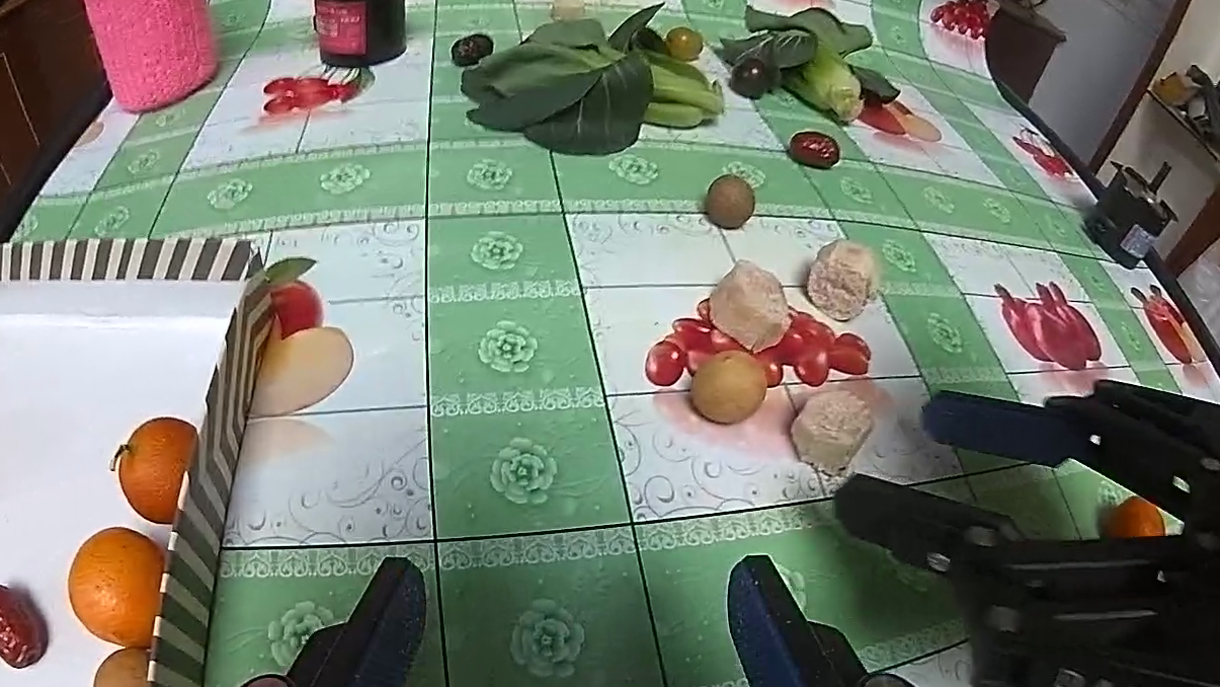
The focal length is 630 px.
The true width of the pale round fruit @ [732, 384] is 0.026 m.
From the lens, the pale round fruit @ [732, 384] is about 0.194 m away.
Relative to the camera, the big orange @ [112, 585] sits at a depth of 0.121 m.
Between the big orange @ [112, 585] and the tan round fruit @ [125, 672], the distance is 0.022 m.
